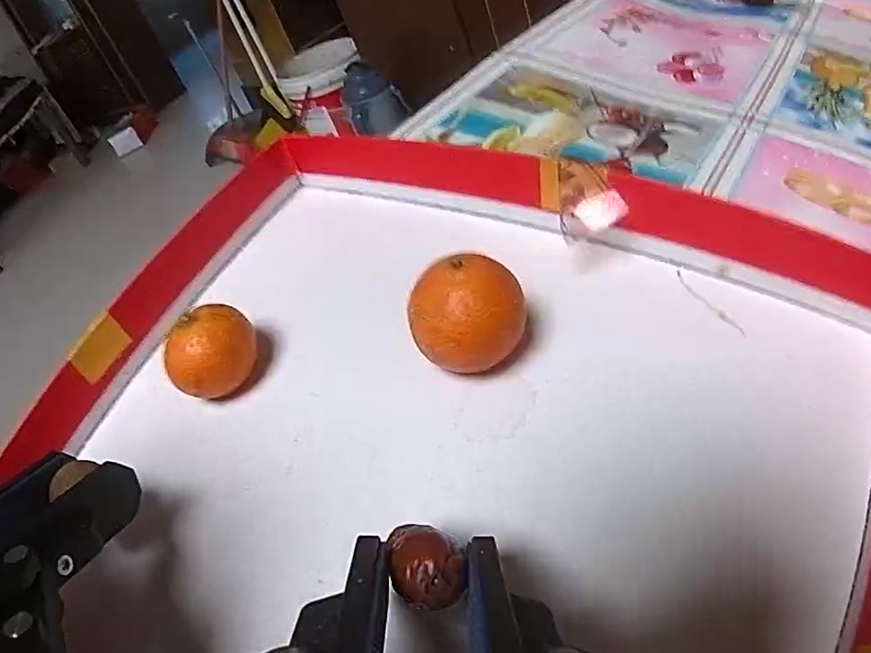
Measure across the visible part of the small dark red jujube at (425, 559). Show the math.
Physical size ≈ 1.8 cm
Edge pixels: (425, 526), (425, 609)
Size in pixels = 609 − 526 = 83 px
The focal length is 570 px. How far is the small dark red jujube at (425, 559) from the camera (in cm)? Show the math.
Depth = focal length × physical size ÷ size in pixels = 570 × 1.8 ÷ 83 = 12.4 cm
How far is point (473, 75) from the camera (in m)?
0.28
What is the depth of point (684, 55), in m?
0.27
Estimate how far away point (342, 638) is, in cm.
8.3
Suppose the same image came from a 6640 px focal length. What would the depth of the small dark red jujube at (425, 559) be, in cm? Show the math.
Depth = focal length × physical size ÷ size in pixels = 6640 × 1.8 ÷ 83 = 144.0 cm
